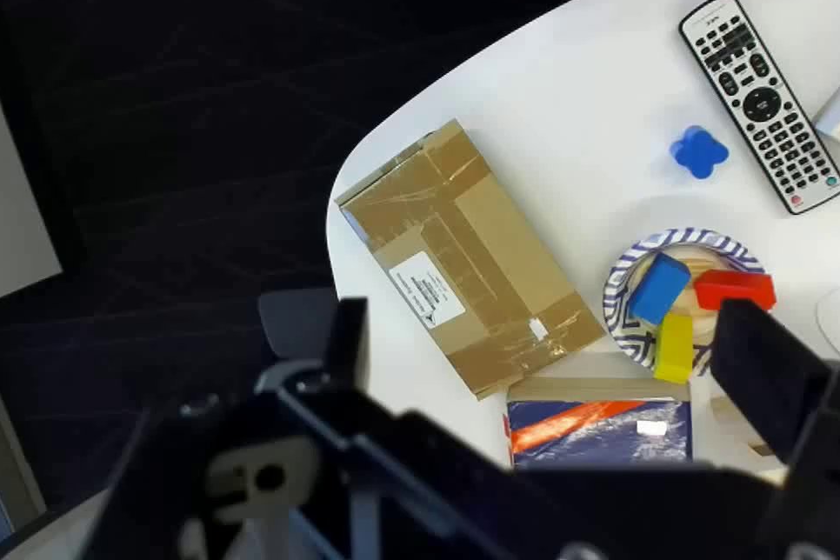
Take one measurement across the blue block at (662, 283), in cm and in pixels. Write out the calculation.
Real size: about 6.5 cm
Opposite edges: (641, 318), (677, 260)
Apparent size = sqrt((677 - 641)^2 + (318 - 260)^2) = 68 px
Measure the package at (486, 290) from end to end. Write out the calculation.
Real size: about 25.7 cm
Opposite edges: (393, 157), (540, 367)
Apparent size = sqrt((540 - 393)^2 + (367 - 157)^2) = 256 px
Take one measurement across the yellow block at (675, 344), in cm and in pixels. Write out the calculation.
Real size: about 6.8 cm
Opposite edges: (672, 381), (679, 314)
Apparent size = sqrt((679 - 672)^2 + (381 - 314)^2) = 67 px
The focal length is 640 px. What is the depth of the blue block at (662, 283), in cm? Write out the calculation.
Distance from the camera = focal length * real size / apparent size = 640 * 6.5 / 68 = 61.2 cm
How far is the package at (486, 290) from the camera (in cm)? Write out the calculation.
Distance from the camera = focal length * real size / apparent size = 640 * 25.7 / 256 = 64.2 cm
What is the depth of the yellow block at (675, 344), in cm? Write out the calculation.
Distance from the camera = focal length * real size / apparent size = 640 * 6.8 / 67 = 65.0 cm
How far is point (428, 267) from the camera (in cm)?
64.4
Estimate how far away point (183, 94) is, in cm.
159.9
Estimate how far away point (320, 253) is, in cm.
163.0
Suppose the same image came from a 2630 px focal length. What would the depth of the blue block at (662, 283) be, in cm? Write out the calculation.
Distance from the camera = focal length * real size / apparent size = 2630 * 6.5 / 68 = 251.4 cm
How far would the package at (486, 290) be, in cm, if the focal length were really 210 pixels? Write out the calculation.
Distance from the camera = focal length * real size / apparent size = 210 * 25.7 / 256 = 21.1 cm
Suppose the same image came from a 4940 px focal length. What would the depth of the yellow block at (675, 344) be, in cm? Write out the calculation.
Distance from the camera = focal length * real size / apparent size = 4940 * 6.8 / 67 = 501.4 cm
